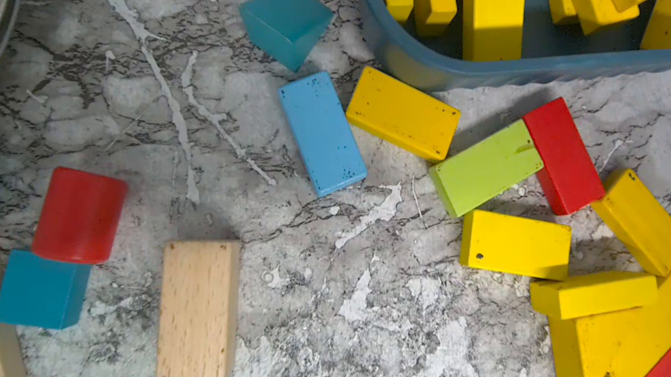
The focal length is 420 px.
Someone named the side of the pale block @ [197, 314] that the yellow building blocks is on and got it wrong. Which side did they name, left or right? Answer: left
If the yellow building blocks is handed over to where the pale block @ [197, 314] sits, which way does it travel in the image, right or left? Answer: left
